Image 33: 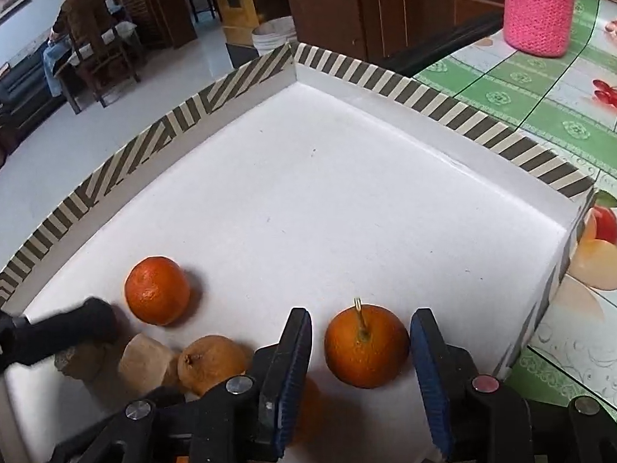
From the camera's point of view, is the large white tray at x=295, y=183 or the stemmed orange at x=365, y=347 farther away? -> the large white tray
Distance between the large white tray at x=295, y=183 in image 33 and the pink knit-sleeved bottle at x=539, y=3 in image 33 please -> about 0.299 meters
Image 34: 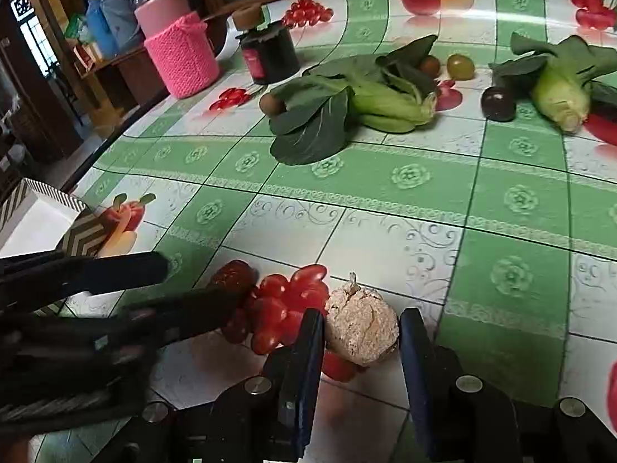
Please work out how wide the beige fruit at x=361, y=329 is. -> about 0.029 meters
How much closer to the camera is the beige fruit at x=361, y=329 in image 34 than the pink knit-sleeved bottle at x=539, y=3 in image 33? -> 0.134 meters
